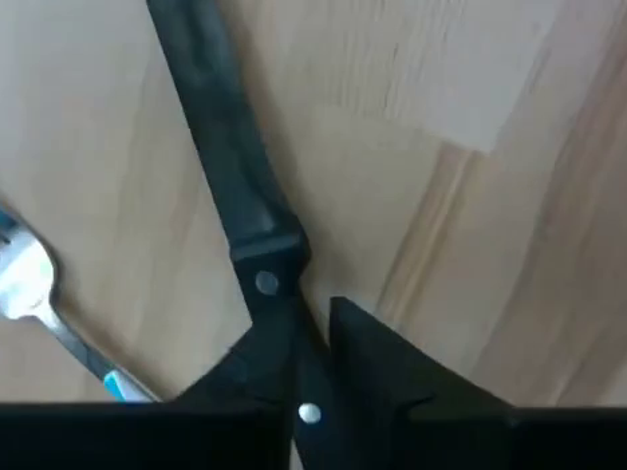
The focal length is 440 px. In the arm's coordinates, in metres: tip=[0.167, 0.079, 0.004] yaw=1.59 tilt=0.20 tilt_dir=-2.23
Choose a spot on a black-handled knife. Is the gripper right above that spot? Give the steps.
Black-handled knife: at (229, 161)
Where the gripper would land: (322, 302)
Offset right in the image ≈ -0.022 m
Offset up in the image ≈ 0.039 m
Image right, in the arm's axes = (cos(yaw), sin(yaw)) = (cos(1.59), sin(1.59)) = (-0.019, 1.000)
Image up, in the arm's axes = (-sin(yaw), cos(yaw)) = (-1.000, -0.019)
Move = offset right × image right + offset up × image up = -0.022 × (-0.019, 1.000) + 0.039 × (-1.000, -0.019) = (-0.039, -0.023) m
New position = tip + move = (0.167, 0.079) + (-0.039, -0.023) = (0.128, 0.056) m
Length of the move = √((-0.039)² + (-0.023)²) = 0.045 m
Lined up (within 0.02 m)? 0.045 ≥ 0.02, so no
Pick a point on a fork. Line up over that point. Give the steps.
Fork: at (10, 269)
Where the gripper would land: (322, 302)
Offset right in the image ≈ -0.093 m
Offset up in the image ≈ 0.008 m
Image right, in the arm's axes = (cos(yaw), sin(yaw)) = (cos(1.59), sin(1.59)) = (-0.019, 1.000)
Image up, in the arm's axes = (-sin(yaw), cos(yaw)) = (-1.000, -0.019)
Move = offset right × image right + offset up × image up = -0.093 × (-0.019, 1.000) + 0.008 × (-1.000, -0.019) = (-0.006, -0.093) m
New position = tip + move = (0.167, 0.079) + (-0.006, -0.093) = (0.161, -0.014) m
Length of the move = √((-0.006)² + (-0.093)²) = 0.093 m
Lined up already (within 0.02 m)? 0.093 ≥ 0.02, so no
